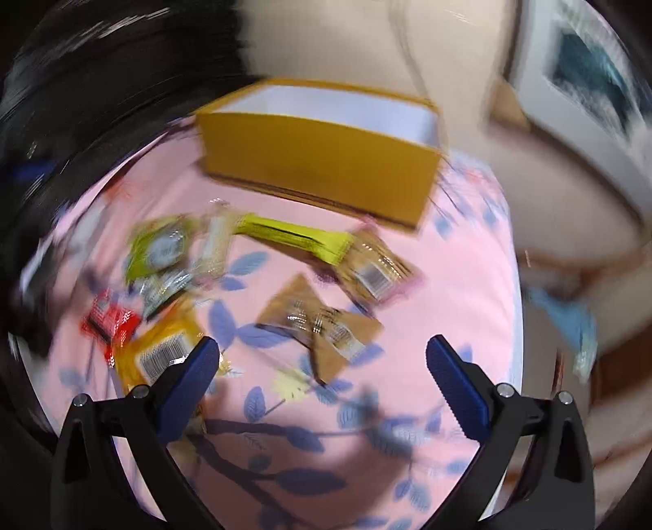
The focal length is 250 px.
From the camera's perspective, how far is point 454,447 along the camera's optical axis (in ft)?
0.51

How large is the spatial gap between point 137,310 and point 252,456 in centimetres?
19.5

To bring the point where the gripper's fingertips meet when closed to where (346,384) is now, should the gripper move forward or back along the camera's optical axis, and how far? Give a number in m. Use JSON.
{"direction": "forward", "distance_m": 0.066}

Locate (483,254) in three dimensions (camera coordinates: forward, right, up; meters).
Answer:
(0.288, 0.215, 0.017)

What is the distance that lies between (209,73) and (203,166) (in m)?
0.34

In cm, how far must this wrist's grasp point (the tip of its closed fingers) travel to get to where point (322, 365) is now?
6.1

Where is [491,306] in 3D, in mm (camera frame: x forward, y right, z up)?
(241, 195, -46)

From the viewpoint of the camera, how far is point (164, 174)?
1.248ft

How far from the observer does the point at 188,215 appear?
11.20 inches

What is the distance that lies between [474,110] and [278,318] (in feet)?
1.88

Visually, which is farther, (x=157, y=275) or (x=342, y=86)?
(x=342, y=86)

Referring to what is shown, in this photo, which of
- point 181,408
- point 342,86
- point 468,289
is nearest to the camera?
point 181,408

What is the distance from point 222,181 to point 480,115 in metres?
0.55

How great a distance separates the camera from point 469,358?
0.678 ft

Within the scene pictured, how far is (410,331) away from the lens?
0.741 ft

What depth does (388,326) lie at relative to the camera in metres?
0.23

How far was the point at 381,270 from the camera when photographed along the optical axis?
0.770 ft

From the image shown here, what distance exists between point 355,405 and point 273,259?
6.72 inches

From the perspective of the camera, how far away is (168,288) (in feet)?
0.74

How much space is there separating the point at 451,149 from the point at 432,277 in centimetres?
40.9

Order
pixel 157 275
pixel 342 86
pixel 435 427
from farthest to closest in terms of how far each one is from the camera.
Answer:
pixel 342 86, pixel 157 275, pixel 435 427

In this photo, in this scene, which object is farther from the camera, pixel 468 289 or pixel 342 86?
pixel 342 86

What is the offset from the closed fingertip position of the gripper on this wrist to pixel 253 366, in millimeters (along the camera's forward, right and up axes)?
(72, -62, -50)

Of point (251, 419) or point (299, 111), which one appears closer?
point (251, 419)

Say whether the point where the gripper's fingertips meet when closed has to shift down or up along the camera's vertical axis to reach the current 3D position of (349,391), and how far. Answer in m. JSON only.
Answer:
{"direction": "down", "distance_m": 0.068}

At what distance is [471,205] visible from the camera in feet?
1.16

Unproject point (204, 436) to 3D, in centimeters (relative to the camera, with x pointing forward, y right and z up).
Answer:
(15.8, -10.0, -14.3)
